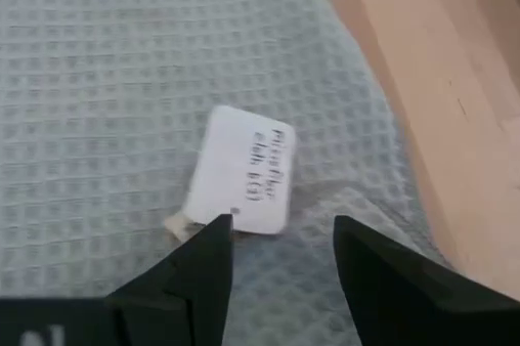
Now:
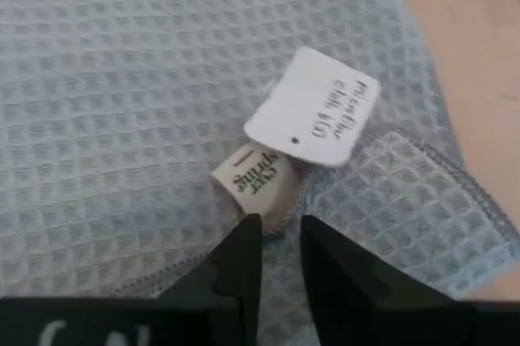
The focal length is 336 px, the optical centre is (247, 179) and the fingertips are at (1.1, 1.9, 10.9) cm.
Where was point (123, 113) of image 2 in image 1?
[97, 177]
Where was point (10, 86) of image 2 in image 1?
out of view
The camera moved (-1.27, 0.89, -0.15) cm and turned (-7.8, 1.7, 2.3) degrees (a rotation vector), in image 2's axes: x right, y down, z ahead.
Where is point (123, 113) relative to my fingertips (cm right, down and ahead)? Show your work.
Match in image 1: (97, 177)
Lens distortion: small
Corrected for the turn = (97, 177) rotated by (7.8, -1.7, -2.3) degrees = (83, 137)
Disparity in x = 83 - 123 = -40 px
Pixels from centre = 83 - 247 = -164 px
Depth = (focal length × move right - pixels from centre × move ahead) / disparity = (336 × (-1.27) - (-164) × (-0.15)) / (-40) = (-426.72 - 24.6) / (-40) = -451.32 / (-40) = 11.3 cm
Right of the camera = (x - centre x) × depth / focal length = (123 - 247) × 11.3 / 336 = -4.2 cm
Down from the camera = (y - centre y) × depth / focal length = (113 - 179) × 11.3 / 336 = -2.2 cm
From the fingertips = (right, down, depth) - fingertips = (-4.2, -2.2, 11.3) - (1.1, 1.9, 10.9) = (-5.3, -4.1, 0.4) cm
Would closing now pinch that exact spot? no
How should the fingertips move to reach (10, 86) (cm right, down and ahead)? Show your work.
Match in image 1: out of view, so can't triangulate
Estimated depth ≈ 11.2 cm
Right of the camera = (x - centre x) × depth / focal length = (10 - 247) × 11.2 / 336 = -7.9 cm
Down from the camera = (y - centre y) × depth / focal length = (86 - 179) × 11.2 / 336 = -3.1 cm
From the fingertips = (right, down, depth) - fingertips = (-7.9, -3.1, 11.2) - (1.1, 1.9, 10.9) = (-9.0, -5.0, 0.3) cm
Would closing now pinch that exact spot? no
